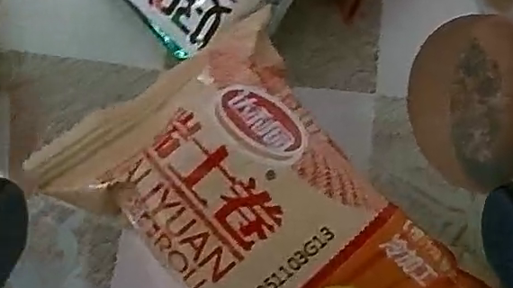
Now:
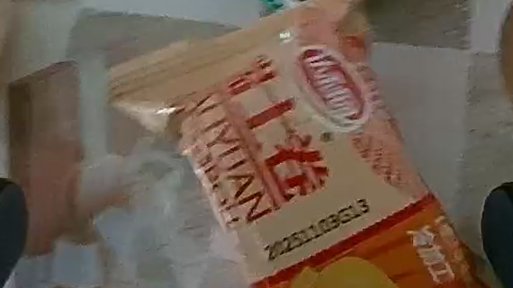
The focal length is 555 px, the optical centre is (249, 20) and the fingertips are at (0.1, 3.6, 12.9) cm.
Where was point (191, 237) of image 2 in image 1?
[89, 283]
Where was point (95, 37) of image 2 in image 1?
[3, 76]
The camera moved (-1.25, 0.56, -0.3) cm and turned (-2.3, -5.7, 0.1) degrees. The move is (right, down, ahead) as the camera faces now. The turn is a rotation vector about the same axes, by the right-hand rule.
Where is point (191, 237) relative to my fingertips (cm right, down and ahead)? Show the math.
In image 1: (89, 283)
Lens distortion: too large to triangulate
Depth ~ 14.1 cm
Right of the camera ~ -1.6 cm
Down from the camera ~ 5.8 cm
Offset = (right, down, depth) - fingertips = (-1.6, 5.8, 14.1) - (0.1, 3.6, 12.9) = (-1.7, 2.2, 1.2) cm
Between the fingers? no
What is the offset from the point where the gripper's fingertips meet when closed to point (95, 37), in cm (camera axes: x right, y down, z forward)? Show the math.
In image 1: (3, 76)
Lens distortion: too large to triangulate
Depth ~ 17.3 cm
Right of the camera = (x - centre x) * depth / focal length = (95 - 249) * 17.3 / 555 = -4.8 cm
Down from the camera = (y - centre y) * depth / focal length = (37 - 20) * 17.3 / 555 = 0.5 cm
Offset = (right, down, depth) - fingertips = (-4.8, 0.5, 17.3) - (0.1, 3.6, 12.9) = (-4.9, -3.1, 4.4) cm
Between the fingers? no
